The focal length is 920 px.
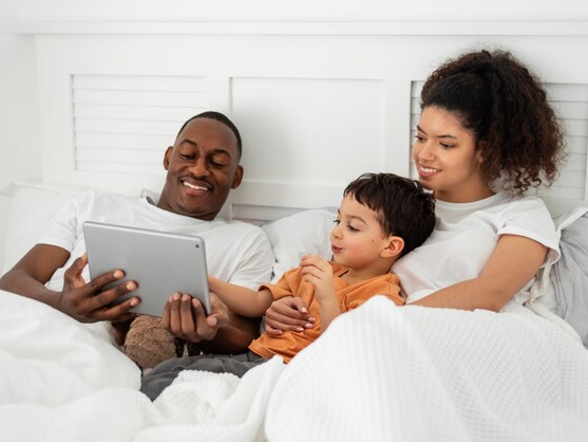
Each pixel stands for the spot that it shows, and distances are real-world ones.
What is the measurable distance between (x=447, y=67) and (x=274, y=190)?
1.88 feet

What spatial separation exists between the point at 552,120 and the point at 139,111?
1.09m

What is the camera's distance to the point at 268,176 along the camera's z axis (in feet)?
7.87

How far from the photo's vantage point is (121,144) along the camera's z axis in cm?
254

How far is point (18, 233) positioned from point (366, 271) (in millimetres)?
993

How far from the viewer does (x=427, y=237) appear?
1970 millimetres

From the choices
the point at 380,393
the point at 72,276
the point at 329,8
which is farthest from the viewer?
the point at 329,8

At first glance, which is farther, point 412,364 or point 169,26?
point 169,26

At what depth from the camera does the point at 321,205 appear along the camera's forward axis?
7.67 ft

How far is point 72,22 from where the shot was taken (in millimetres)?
2486

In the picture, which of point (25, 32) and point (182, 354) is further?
point (25, 32)

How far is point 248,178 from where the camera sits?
7.95 feet

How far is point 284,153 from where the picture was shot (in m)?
2.37

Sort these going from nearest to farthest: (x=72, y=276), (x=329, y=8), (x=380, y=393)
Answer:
(x=380, y=393)
(x=72, y=276)
(x=329, y=8)

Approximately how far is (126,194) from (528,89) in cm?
109

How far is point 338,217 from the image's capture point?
1935 millimetres

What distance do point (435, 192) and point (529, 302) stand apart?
0.33m

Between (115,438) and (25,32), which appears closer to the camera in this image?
(115,438)

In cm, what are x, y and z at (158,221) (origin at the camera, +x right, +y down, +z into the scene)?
(-33, 0, 223)

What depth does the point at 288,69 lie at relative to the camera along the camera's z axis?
7.58 feet

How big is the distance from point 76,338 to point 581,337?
1.01 metres

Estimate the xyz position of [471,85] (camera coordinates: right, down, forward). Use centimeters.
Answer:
(38, -29, 198)

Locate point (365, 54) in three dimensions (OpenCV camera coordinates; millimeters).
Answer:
(174, -403, 2232)
